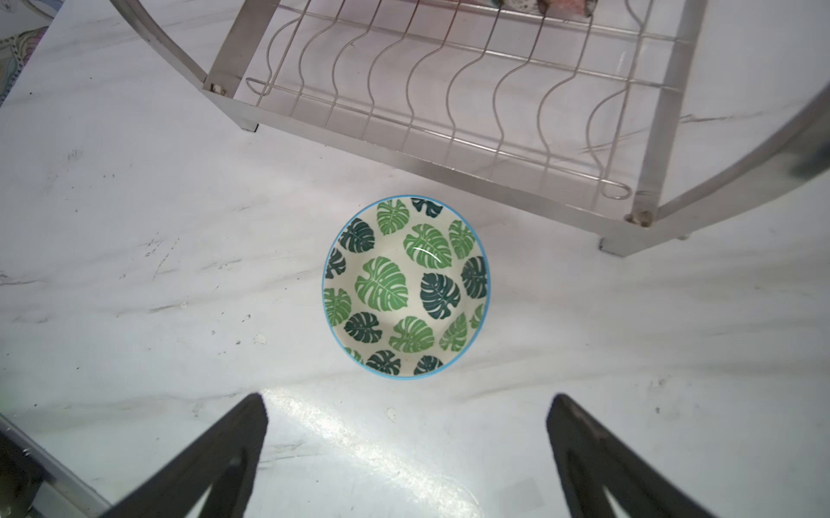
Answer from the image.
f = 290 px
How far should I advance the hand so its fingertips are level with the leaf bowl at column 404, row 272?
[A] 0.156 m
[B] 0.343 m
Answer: [A]
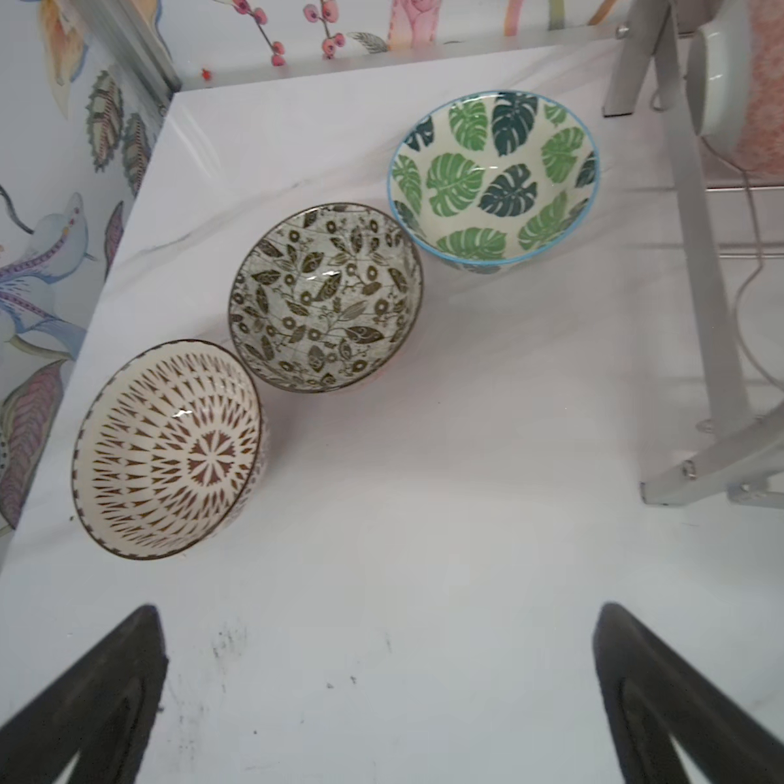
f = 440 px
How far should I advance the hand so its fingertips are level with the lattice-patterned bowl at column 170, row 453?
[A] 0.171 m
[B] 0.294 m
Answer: [A]
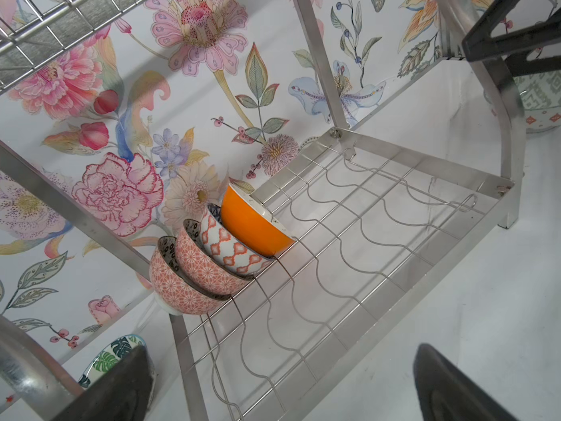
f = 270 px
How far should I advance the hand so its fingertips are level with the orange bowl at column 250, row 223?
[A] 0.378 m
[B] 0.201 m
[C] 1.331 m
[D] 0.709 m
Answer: [B]
